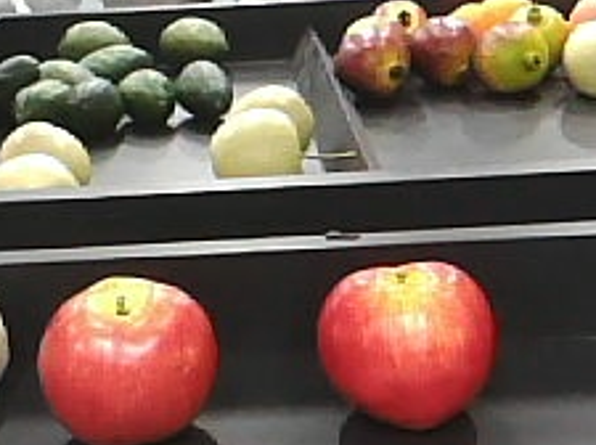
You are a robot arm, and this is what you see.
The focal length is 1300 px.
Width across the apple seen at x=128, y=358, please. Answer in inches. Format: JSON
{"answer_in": 4}
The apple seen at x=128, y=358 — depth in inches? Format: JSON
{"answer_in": 27}
